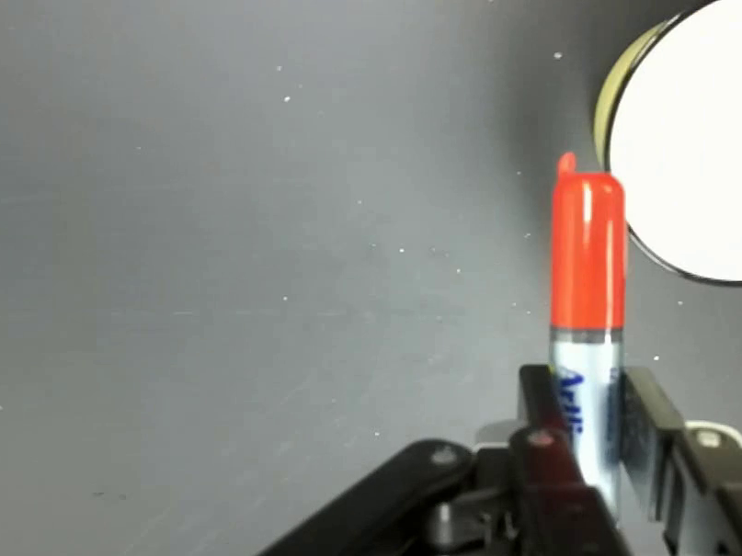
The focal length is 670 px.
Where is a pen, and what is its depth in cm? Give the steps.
Location: (588, 242)
Edges: (550, 334), (621, 335)
Size in the image = √((621 - 550)² + (335 - 334)²) = 71 px
Actual size ≈ 1.7 cm
Depth = focal length · actual size / size in the image = 670 · 1.7 / 71 = 16.0 cm
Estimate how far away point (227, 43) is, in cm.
30.0
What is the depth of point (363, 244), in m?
0.332
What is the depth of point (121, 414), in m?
0.377
